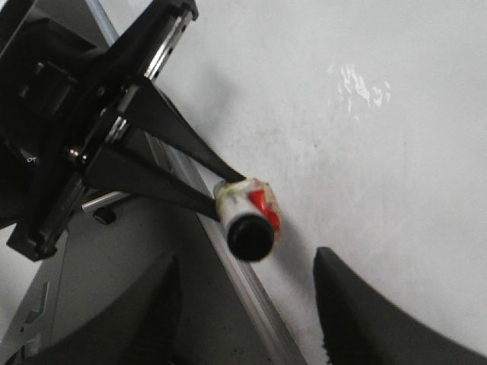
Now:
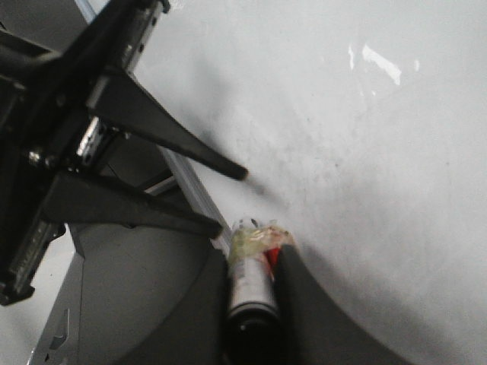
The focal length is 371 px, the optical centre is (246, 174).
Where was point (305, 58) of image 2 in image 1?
[295, 54]
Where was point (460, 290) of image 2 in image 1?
[408, 248]
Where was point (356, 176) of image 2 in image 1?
[331, 155]
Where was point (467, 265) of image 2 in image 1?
[415, 226]
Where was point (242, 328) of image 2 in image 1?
on the gripper
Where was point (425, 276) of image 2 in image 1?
[381, 237]
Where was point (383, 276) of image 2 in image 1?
[347, 239]
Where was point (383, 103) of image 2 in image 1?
[357, 94]
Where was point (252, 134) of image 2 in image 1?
[243, 119]
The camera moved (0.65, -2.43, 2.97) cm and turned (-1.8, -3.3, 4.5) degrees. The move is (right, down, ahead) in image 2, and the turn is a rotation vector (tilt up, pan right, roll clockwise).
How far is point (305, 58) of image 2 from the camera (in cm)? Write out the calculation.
Same point in image 1: (295, 54)
Lens distortion: small
With the camera's turn undone = (295, 54) rotated by (1.8, 3.3, -4.5) degrees = (307, 35)
Shift in y = 35 - 58 = -23 px
Pixels from centre = 35 - 174 = -139 px
Depth = (focal length × move down - pixels from centre × move ahead) / shift = (371 × (-2.43) - (-139) × 2.97) / (-23) = (-901.53 - (-412.83)) / (-23) = -488.7 / (-23) = 21.2 cm
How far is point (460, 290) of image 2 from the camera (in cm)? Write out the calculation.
Same point in image 1: (408, 248)
Lens distortion: small
With the camera's turn undone = (408, 248) rotated by (1.8, 3.3, -4.5) degrees = (438, 224)
Shift in y = 224 - 290 = -66 px
Pixels from centre = 224 - 174 = 50 px
Depth = (focal length × move down - pixels from centre × move ahead) / shift = (371 × (-2.43) - 50 × 2.97) / (-66) = (-901.53 - 148.5) / (-66) = -1050.03 / (-66) = 15.9 cm
